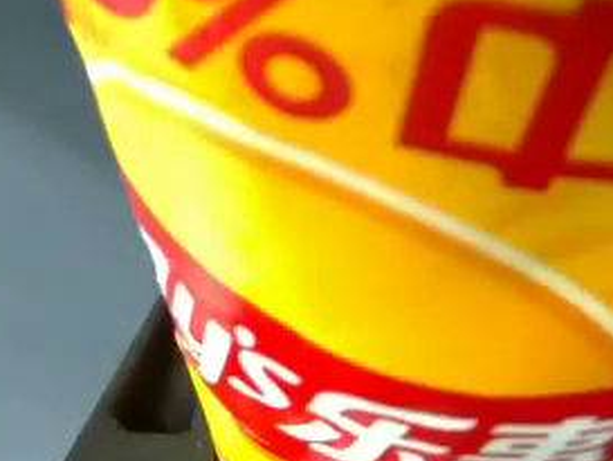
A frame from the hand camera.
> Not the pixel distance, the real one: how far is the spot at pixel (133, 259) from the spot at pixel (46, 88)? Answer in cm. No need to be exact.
10
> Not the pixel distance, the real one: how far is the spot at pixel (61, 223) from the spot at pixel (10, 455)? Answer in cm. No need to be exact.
9
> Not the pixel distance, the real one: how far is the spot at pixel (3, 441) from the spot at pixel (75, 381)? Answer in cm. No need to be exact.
3
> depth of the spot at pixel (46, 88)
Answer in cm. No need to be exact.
32
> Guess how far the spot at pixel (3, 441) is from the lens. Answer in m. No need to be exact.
0.24
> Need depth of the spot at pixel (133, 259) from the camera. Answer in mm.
272
